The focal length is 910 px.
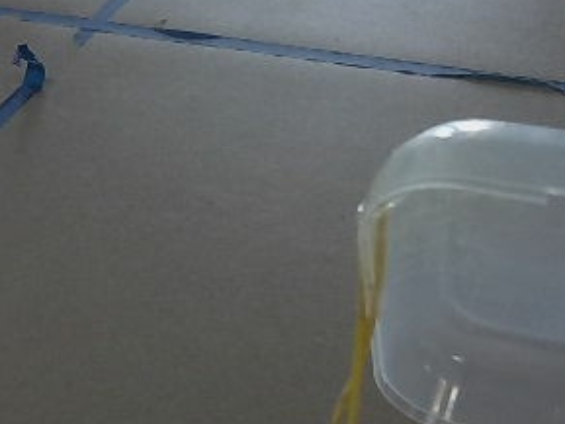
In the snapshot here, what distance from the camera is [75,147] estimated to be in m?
0.419

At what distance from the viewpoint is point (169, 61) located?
1.540 ft

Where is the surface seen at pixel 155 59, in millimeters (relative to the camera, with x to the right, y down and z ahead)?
(-66, -79, 472)

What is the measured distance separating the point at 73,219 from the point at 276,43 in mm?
154

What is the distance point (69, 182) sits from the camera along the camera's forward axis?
401mm

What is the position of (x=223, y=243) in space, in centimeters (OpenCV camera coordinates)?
(-2.3, 1.2, 36.3)

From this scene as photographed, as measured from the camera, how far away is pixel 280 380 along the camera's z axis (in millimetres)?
311

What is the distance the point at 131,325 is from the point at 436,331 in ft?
0.412

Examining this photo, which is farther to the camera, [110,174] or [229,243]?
[110,174]

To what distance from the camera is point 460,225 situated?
21.3 centimetres

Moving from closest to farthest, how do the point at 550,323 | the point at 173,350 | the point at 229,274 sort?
the point at 550,323 < the point at 173,350 < the point at 229,274

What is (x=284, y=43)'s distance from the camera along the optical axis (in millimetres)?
473

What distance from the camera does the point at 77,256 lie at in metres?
0.365

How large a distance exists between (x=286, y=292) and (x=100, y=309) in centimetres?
6.9

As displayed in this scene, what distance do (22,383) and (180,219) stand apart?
3.65 inches

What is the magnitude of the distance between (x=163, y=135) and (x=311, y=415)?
17.2cm

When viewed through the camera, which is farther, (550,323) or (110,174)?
(110,174)

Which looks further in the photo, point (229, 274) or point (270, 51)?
point (270, 51)

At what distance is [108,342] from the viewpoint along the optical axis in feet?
1.081

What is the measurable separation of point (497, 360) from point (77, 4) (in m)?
0.354

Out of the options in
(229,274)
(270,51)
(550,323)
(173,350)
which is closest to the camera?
(550,323)

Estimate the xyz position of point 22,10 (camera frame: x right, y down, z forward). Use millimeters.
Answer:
(-150, -116, 524)

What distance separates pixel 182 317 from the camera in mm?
336
